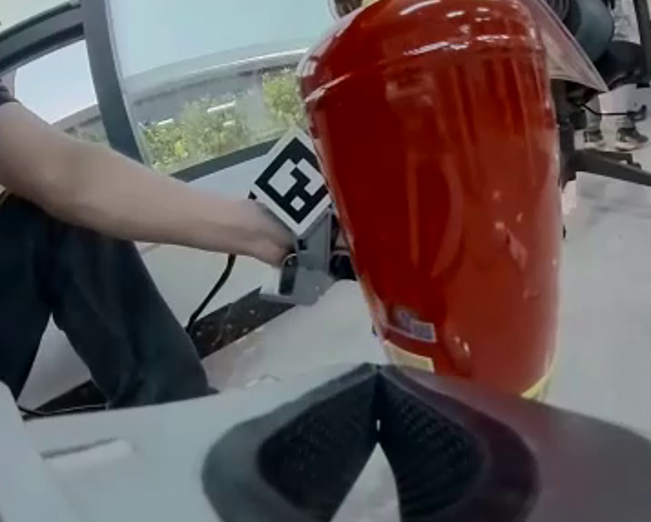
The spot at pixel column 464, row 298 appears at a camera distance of 10.7 cm.
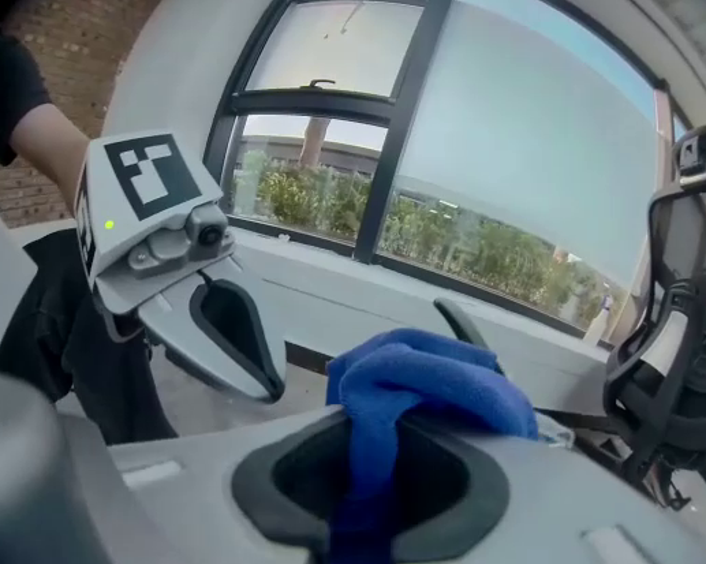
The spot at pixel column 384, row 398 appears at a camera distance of 7.8 cm.
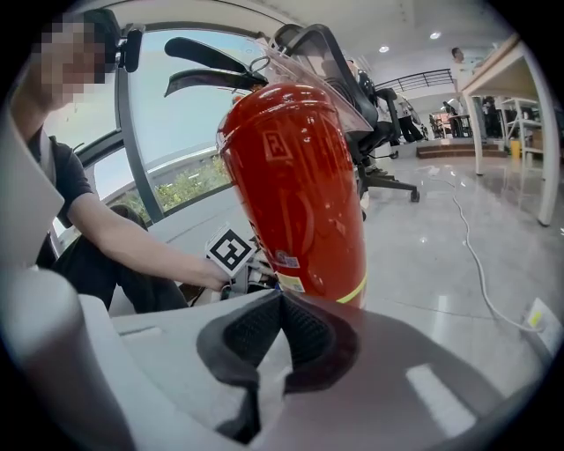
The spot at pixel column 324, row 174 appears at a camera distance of 9.1 cm.
